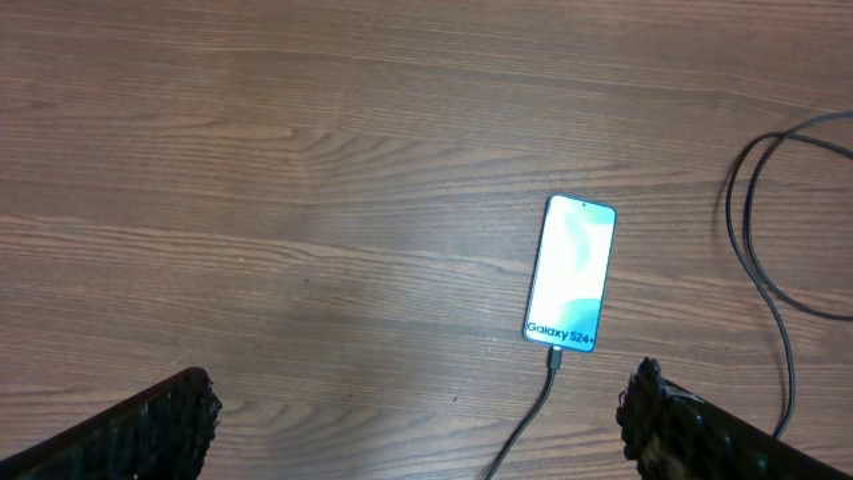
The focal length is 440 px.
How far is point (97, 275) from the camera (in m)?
0.431
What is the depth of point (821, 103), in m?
0.510
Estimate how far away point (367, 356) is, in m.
0.437
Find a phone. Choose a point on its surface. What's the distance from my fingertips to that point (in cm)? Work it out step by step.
Where the fingertips would meet: pixel (423, 394), depth ~ 9.5 cm
Phone: pixel (576, 244), depth ~ 45.7 cm
Ahead = object depth - fingertip depth = 45.7 - 9.5 = 36.2 cm
Right of the fingertips ~ 15.8 cm
Down from the fingertips ~ -3.0 cm
Total distance = sqrt(ahead**2 + right**2 + down**2) = sqrt(36.2**2 + 15.8**2 + (-3.0)**2) = 39.6 cm
